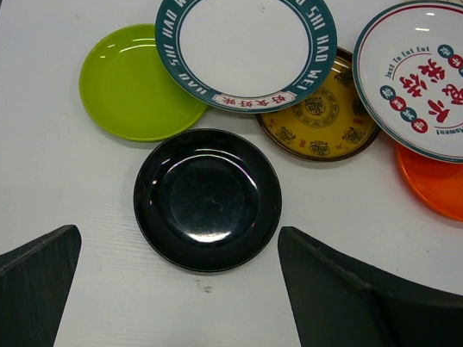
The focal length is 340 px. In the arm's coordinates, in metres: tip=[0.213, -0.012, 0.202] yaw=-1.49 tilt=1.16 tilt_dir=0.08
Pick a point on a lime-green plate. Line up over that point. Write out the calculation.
Lime-green plate: at (134, 86)
Where the gripper would land: (182, 264)
Gap right in the image: about -0.060 m
Gap up in the image: about 0.201 m
Image right, in the arm's axes = (cos(yaw), sin(yaw)) = (cos(-1.49), sin(-1.49)) = (0.081, -0.997)
Image up, in the arm's axes = (-sin(yaw), cos(yaw)) = (0.997, 0.081)
Move = gap right * image right + gap up * image up = -0.060 * (0.081, -0.997) + 0.201 * (0.997, 0.081) = (0.196, 0.076) m
Target = tip + move = (0.213, -0.012) + (0.196, 0.076) = (0.409, 0.064) m
Length of the move = sqrt(0.196^2 + 0.076^2) = 0.210 m
Already lined up (within 0.02 m)? 0.210 >= 0.02, so no
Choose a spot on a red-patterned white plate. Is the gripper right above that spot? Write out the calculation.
Red-patterned white plate: at (428, 76)
Where the gripper would land: (182, 264)
Gap right in the image: about 0.273 m
Gap up in the image: about 0.209 m
Image right, in the arm's axes = (cos(yaw), sin(yaw)) = (cos(-1.49), sin(-1.49)) = (0.081, -0.997)
Image up, in the arm's axes = (-sin(yaw), cos(yaw)) = (0.997, 0.081)
Move = gap right * image right + gap up * image up = 0.273 * (0.081, -0.997) + 0.209 * (0.997, 0.081) = (0.230, -0.255) m
Target = tip + move = (0.213, -0.012) + (0.230, -0.255) = (0.443, -0.267) m
Length of the move = sqrt(0.230^2 + (-0.255)^2) = 0.343 m
Lined up (within 0.02 m)? 0.343 >= 0.02, so no
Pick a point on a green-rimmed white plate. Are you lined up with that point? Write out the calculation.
Green-rimmed white plate: at (247, 42)
Where the gripper would land: (182, 264)
Gap right in the image: about 0.069 m
Gap up in the image: about 0.247 m
Image right, in the arm's axes = (cos(yaw), sin(yaw)) = (cos(-1.49), sin(-1.49)) = (0.081, -0.997)
Image up, in the arm's axes = (-sin(yaw), cos(yaw)) = (0.997, 0.081)
Move = gap right * image right + gap up * image up = 0.069 * (0.081, -0.997) + 0.247 * (0.997, 0.081) = (0.252, -0.049) m
Target = tip + move = (0.213, -0.012) + (0.252, -0.049) = (0.465, -0.061) m
Length of the move = sqrt(0.252^2 + (-0.049)^2) = 0.257 m
Lined up (within 0.02 m)? 0.257 >= 0.02, so no
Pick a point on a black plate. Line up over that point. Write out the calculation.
Black plate: at (207, 198)
Where the gripper would land: (182, 264)
Gap right in the image: about 0.025 m
Gap up in the image: about 0.068 m
Image right, in the arm's axes = (cos(yaw), sin(yaw)) = (cos(-1.49), sin(-1.49)) = (0.081, -0.997)
Image up, in the arm's axes = (-sin(yaw), cos(yaw)) = (0.997, 0.081)
Move = gap right * image right + gap up * image up = 0.025 * (0.081, -0.997) + 0.068 * (0.997, 0.081) = (0.070, -0.019) m
Target = tip + move = (0.213, -0.012) + (0.070, -0.019) = (0.283, -0.031) m
Length of the move = sqrt(0.070^2 + (-0.019)^2) = 0.073 m
Already lined up (within 0.02 m)? 0.073 >= 0.02, so no
